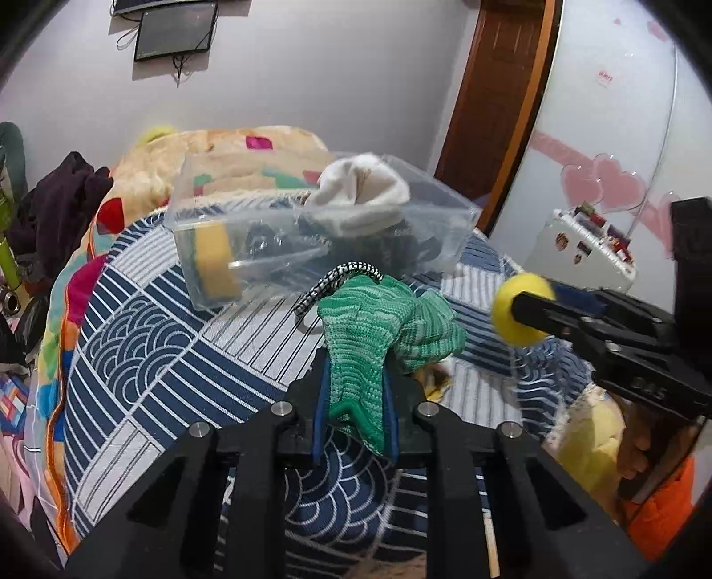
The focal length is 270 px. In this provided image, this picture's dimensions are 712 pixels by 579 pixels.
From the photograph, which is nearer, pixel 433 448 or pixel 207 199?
pixel 433 448

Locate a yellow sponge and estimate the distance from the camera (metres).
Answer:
(213, 268), 0.157 metres

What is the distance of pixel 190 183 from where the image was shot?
22.0 centimetres

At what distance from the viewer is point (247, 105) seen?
116.1 centimetres

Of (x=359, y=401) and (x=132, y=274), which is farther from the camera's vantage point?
(x=132, y=274)

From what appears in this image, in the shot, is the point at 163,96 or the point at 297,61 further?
the point at 297,61

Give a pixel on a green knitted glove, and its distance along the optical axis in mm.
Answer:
(377, 329), 111 mm

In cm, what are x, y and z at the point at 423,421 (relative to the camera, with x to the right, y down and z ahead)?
(1.9, 3.9, 7.1)

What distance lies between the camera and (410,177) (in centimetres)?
30.3

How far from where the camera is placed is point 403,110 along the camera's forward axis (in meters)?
1.713

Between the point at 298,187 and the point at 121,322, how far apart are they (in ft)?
0.935

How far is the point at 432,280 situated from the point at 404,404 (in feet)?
0.636

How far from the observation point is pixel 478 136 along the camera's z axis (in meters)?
1.742

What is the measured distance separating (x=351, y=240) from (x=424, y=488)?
16.5cm

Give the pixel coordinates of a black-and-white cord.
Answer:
(338, 278)

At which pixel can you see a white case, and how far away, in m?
(582,248), 0.605 m

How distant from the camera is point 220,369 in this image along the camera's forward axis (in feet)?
0.480

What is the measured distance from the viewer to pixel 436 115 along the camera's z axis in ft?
6.237

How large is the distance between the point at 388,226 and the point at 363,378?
12.6 cm

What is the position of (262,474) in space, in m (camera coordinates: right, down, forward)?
(-0.022, 0.044, 0.050)

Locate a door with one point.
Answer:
[494,98]

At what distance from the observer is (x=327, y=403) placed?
9.0 centimetres
